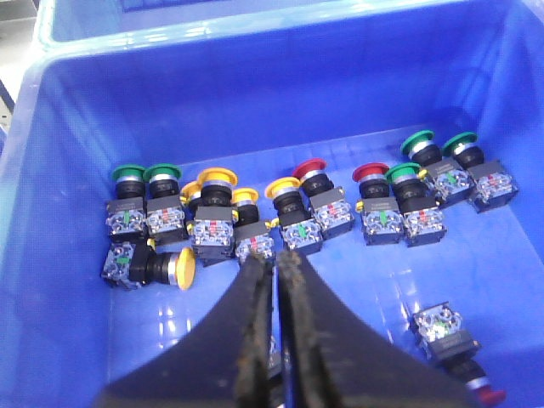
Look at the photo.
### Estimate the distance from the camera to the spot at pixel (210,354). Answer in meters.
0.065 metres

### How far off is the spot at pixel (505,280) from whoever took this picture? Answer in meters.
0.375 metres

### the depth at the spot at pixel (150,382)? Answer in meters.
0.056 metres

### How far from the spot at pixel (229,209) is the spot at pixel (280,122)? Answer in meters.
0.116 metres

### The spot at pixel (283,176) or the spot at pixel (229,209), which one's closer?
The spot at pixel (229,209)

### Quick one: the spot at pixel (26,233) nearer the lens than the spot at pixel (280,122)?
Yes

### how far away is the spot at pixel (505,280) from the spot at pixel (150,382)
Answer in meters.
0.393 metres

